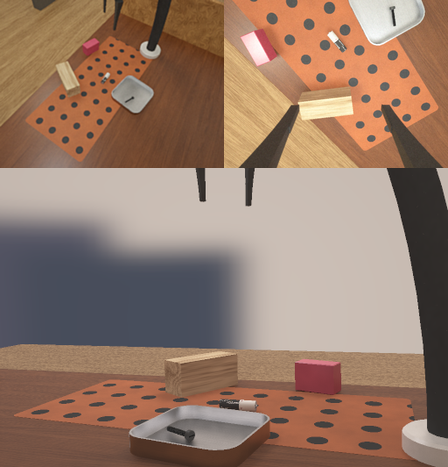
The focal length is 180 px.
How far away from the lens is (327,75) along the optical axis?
43.4 centimetres

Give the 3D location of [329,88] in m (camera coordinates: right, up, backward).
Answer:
(-0.017, -0.012, -0.446)

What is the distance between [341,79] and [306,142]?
0.985m

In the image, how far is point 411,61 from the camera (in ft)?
1.371

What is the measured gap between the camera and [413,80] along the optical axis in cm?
43.4

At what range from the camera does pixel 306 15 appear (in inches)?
15.16

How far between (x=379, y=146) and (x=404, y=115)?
112 mm

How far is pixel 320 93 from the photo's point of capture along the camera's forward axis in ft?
1.407

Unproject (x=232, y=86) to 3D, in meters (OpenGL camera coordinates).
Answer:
(-0.635, -0.017, -1.151)

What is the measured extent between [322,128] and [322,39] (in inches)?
9.12

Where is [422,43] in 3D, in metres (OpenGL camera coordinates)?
(0.192, 0.090, -0.402)

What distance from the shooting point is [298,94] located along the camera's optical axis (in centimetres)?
45.3

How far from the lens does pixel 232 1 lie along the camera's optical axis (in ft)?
1.240

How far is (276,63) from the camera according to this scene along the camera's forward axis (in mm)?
425

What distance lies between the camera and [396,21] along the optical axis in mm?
383
